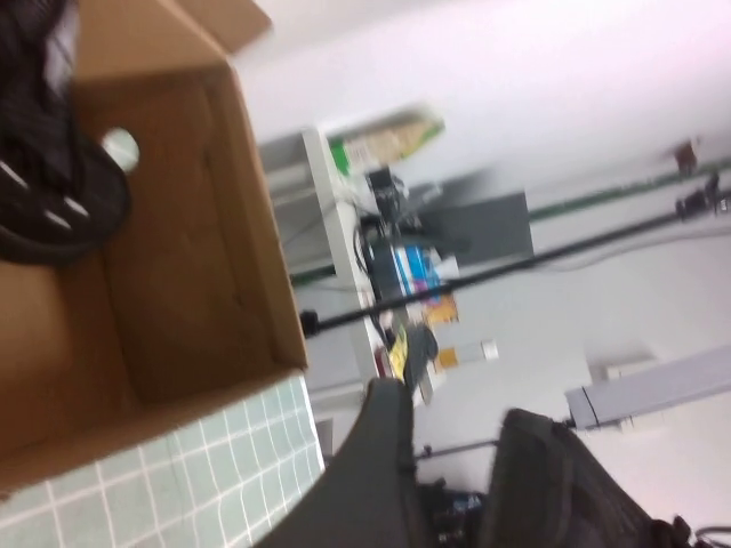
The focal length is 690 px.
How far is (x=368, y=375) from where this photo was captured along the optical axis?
1.283 metres

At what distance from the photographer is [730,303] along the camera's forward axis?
8.042 ft

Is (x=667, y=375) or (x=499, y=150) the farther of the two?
(x=499, y=150)

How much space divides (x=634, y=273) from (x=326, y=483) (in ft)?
8.566

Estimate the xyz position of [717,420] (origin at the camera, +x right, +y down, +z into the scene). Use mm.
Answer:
(1253, 483, 2446)

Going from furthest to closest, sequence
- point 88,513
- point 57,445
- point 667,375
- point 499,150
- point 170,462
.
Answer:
point 499,150
point 667,375
point 170,462
point 88,513
point 57,445

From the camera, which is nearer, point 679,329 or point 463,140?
point 463,140

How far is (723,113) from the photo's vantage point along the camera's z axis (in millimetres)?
1883

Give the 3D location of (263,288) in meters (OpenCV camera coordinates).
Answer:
(-0.061, 0.003, 0.429)

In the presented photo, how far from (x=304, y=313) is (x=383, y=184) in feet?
2.241

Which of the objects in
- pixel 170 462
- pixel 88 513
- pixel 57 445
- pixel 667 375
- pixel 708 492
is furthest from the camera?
pixel 708 492

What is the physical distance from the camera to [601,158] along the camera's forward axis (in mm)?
2049

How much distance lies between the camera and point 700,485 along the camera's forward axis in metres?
2.453

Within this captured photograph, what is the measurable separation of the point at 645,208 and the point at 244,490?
230.2 centimetres

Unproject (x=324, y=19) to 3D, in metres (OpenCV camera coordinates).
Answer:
(-0.048, -0.351, 0.922)

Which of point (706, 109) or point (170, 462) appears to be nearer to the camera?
point (170, 462)

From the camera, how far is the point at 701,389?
1.456m

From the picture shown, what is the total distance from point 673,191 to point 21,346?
8.339 ft

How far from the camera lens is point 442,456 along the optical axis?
2.615 m

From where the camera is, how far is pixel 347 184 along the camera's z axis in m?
1.417

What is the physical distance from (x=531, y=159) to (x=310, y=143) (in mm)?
796

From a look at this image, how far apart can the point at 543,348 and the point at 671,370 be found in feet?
3.479

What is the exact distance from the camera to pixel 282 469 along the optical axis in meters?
0.671
